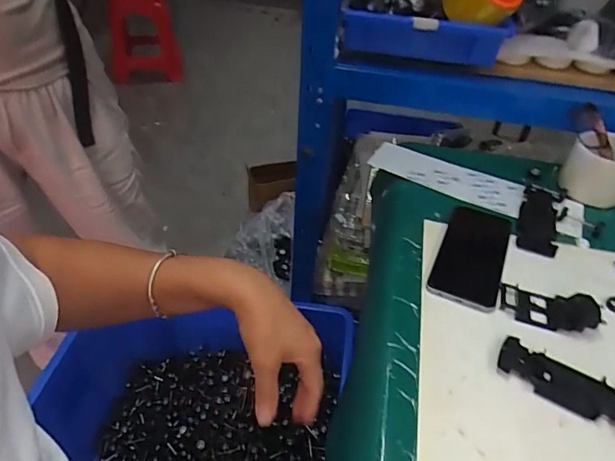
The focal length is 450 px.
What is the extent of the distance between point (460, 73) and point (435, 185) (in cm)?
18.0

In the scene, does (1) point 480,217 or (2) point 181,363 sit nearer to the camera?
(1) point 480,217

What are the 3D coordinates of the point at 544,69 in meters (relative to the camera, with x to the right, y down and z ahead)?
(0.359, -0.244, 0.679)

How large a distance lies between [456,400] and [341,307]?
63.9 cm

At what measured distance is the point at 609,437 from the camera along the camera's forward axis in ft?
1.24

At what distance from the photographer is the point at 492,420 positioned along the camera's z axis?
38.6cm

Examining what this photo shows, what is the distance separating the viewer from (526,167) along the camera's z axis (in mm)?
669

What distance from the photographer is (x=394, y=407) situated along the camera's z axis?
395 mm

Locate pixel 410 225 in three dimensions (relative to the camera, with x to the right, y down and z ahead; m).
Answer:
(0.130, -0.007, 0.572)

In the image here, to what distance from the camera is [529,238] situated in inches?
22.05

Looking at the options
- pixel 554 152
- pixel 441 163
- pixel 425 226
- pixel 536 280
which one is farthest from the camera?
pixel 554 152

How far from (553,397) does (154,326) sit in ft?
3.00

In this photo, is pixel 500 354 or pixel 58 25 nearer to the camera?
pixel 500 354

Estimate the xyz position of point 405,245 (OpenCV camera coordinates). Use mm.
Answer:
(119, 18, 548)

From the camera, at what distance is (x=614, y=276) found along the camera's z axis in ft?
1.68

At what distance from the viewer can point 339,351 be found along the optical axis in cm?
105.6

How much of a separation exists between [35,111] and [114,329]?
57.5 cm

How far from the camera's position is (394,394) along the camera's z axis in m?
0.40

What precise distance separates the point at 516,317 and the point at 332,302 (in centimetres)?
61.1

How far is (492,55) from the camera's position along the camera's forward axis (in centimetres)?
65.6

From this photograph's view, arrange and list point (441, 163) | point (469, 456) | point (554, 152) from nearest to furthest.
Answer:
point (469, 456), point (441, 163), point (554, 152)

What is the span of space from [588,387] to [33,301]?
463mm

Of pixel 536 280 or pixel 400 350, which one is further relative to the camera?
pixel 536 280
